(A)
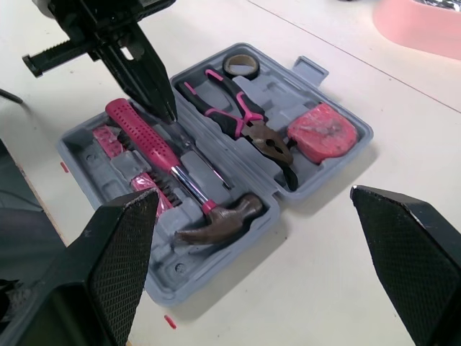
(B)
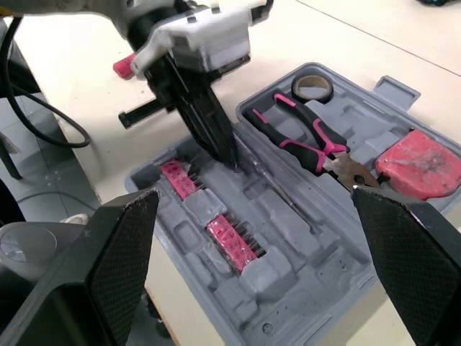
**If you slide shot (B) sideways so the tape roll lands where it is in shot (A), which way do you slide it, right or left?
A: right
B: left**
B

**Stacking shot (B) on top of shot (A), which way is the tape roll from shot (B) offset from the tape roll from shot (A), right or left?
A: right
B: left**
A

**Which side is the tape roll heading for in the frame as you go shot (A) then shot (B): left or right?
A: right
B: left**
A

